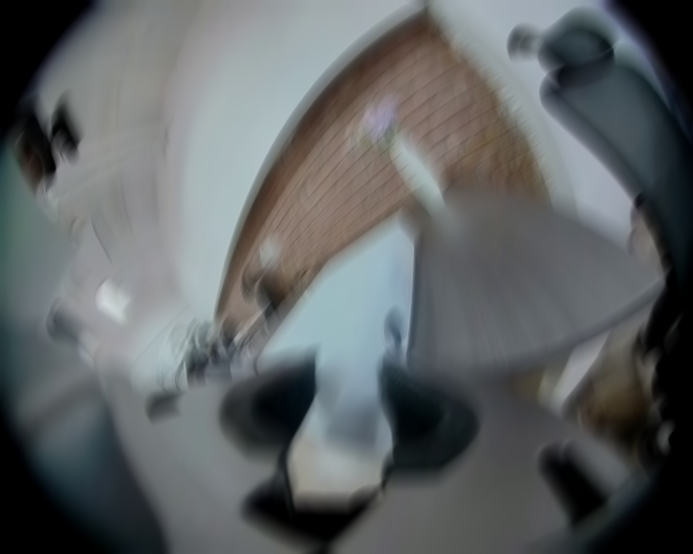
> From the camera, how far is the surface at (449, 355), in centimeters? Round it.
12 centimeters
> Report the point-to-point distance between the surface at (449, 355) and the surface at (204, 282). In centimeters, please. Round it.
317 centimeters
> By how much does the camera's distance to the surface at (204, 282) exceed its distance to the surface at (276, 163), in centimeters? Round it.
131 centimeters
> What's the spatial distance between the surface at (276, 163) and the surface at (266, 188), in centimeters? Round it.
21 centimeters
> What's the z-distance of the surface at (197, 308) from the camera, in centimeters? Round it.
361 centimeters
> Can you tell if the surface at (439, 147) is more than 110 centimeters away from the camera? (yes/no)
no
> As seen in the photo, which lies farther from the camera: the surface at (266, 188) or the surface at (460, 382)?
the surface at (266, 188)
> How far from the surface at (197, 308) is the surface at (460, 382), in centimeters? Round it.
564 centimeters
